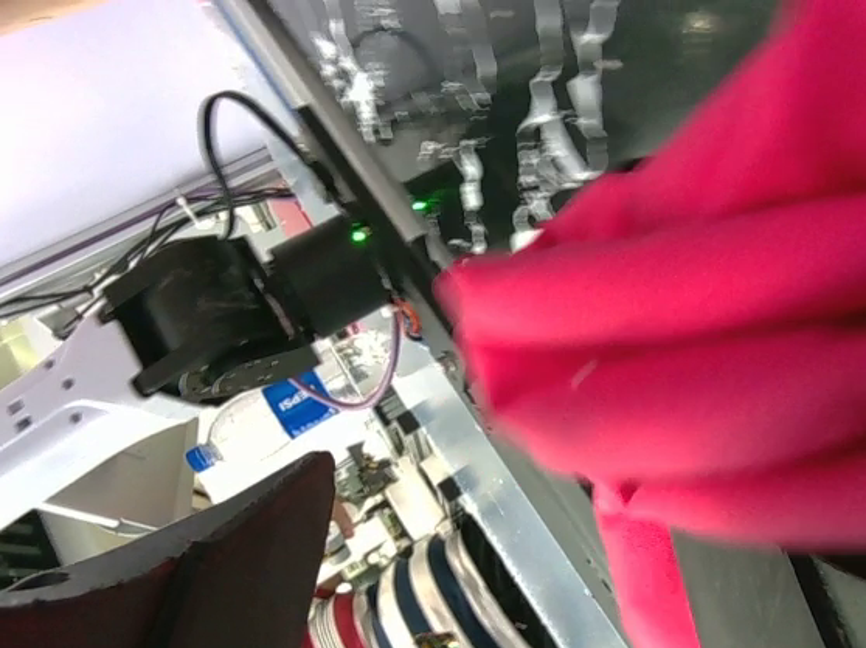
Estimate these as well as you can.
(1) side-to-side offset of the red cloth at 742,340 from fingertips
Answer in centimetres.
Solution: 3.1 cm right
